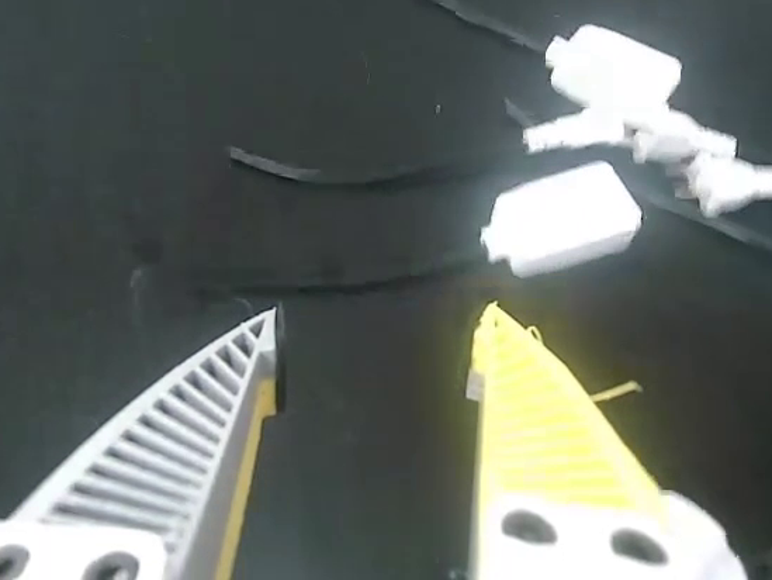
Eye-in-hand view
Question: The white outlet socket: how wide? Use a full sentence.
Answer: The breadth of the white outlet socket is about 3.4 cm.

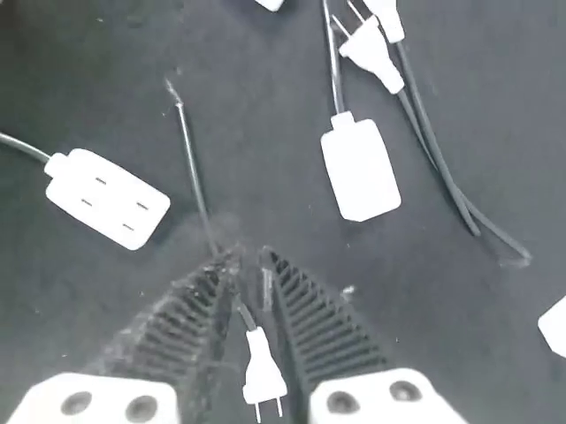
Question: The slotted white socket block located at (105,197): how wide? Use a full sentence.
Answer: The breadth of the slotted white socket block located at (105,197) is about 3.1 cm.

